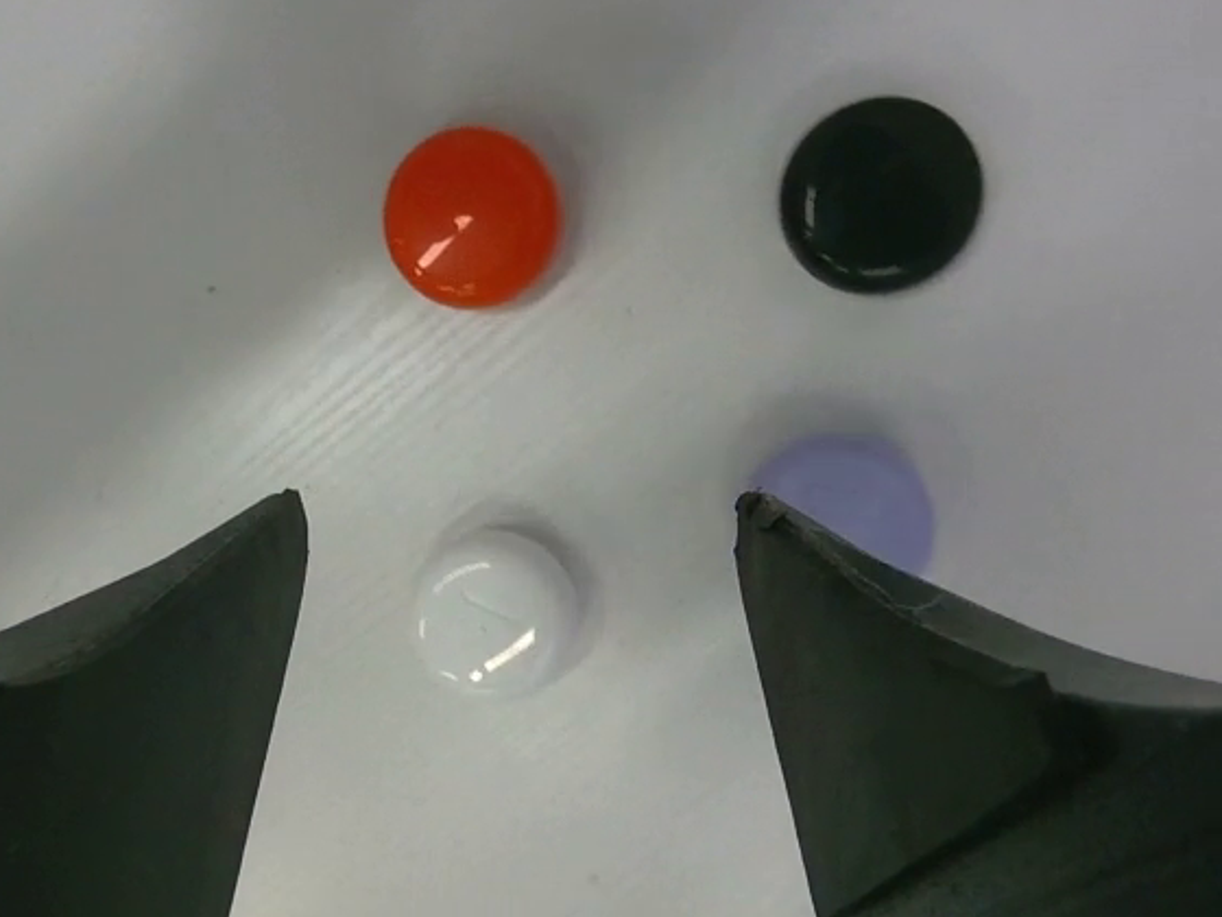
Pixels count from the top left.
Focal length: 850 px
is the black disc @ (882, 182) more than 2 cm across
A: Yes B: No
A
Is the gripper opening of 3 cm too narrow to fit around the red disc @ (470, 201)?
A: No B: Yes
B
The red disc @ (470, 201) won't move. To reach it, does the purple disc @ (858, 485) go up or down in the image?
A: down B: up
B
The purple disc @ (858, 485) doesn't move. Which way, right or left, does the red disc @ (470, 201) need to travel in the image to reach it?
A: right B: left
A
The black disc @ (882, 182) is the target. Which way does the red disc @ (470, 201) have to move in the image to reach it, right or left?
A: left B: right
B
